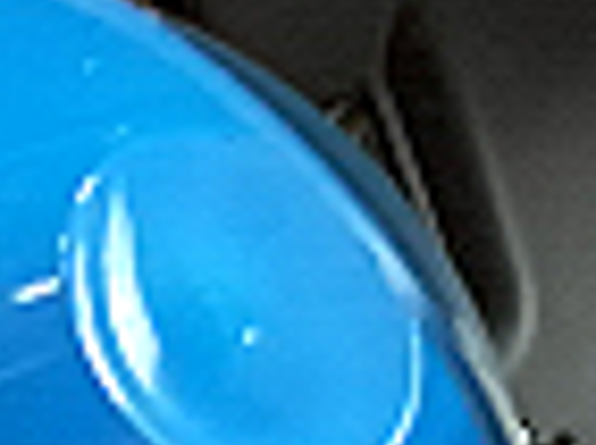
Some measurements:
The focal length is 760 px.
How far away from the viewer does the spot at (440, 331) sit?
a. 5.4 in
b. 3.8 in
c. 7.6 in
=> b.
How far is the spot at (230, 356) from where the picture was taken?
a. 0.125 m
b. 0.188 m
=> b.
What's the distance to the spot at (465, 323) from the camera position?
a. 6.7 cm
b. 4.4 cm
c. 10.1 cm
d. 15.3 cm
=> c.
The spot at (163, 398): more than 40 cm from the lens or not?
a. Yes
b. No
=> b.
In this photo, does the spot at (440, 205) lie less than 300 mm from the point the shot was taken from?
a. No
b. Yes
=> a.
